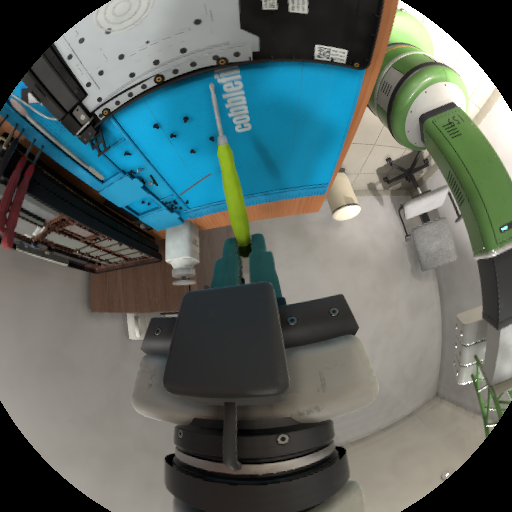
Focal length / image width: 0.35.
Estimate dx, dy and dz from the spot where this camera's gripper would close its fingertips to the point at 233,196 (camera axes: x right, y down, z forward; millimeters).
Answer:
(-7, -36, -38)

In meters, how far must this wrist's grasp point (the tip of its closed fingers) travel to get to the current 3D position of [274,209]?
0.16

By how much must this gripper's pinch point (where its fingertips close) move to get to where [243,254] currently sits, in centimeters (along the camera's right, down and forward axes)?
(-0.2, 0.5, -1.0)

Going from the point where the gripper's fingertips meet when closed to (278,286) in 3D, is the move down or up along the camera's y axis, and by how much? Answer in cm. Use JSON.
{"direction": "down", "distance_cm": 2.3}

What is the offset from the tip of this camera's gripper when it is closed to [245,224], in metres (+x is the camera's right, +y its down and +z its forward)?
(0.001, -0.018, -0.024)

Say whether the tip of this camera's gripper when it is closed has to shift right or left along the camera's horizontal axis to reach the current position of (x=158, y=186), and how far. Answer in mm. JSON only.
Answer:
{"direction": "left", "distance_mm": 108}

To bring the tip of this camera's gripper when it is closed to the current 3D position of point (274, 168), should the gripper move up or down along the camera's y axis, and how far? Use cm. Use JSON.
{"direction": "up", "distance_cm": 9.5}

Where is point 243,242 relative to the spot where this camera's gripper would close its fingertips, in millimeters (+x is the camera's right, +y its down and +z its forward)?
(-2, -5, -15)

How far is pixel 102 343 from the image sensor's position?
0.39 m

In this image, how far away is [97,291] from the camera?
1.286ft

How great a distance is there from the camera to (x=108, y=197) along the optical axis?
6.14 inches

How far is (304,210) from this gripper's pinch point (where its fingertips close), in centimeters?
19.4

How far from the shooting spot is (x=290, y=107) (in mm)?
108

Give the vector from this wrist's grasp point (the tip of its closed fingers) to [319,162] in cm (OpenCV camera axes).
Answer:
(8.4, -10.4, 2.2)

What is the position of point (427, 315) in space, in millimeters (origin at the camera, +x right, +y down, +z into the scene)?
(1823, 632, 1172)

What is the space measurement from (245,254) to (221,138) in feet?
0.30

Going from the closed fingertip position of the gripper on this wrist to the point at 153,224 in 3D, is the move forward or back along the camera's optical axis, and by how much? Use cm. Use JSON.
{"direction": "forward", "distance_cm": 9.1}

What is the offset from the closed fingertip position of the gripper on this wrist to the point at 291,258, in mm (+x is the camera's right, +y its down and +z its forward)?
(302, 27, 1287)
